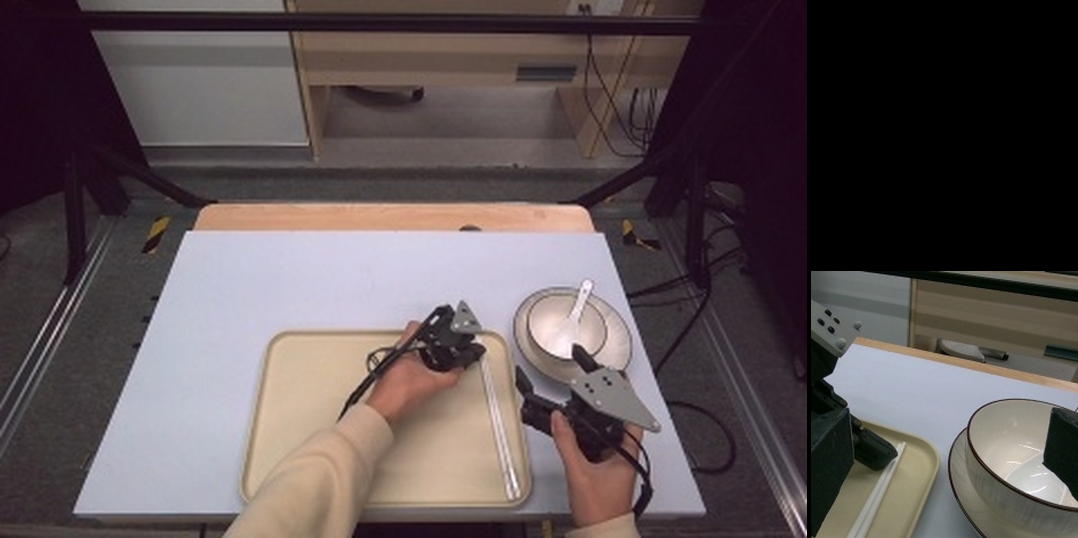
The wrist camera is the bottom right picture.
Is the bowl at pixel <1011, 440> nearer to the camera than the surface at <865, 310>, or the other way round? The bowl at pixel <1011, 440>.
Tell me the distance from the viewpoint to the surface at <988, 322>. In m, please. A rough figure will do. 1.35 meters.
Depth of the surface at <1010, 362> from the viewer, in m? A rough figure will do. 1.98 meters.
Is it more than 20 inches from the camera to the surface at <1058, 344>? Yes.
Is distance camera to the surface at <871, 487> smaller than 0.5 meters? Yes.
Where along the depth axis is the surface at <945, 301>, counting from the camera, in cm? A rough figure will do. 135 centimeters.
